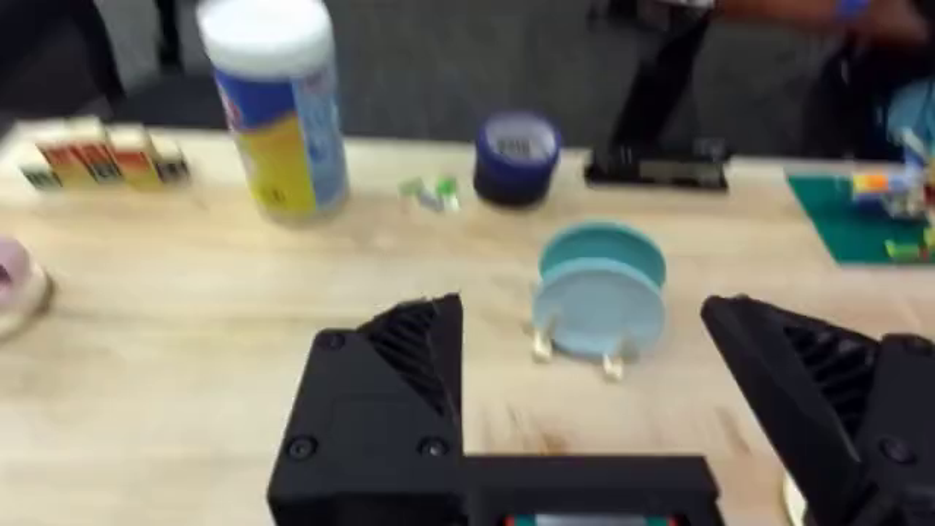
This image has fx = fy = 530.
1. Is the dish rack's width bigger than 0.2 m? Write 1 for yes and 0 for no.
0
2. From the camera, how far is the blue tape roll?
Close to 0.584 m.
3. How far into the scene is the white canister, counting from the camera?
Looks like 0.463 m.
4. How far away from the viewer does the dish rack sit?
Somewhere near 0.507 m.
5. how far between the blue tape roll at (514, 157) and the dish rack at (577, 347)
0.218 m or so.
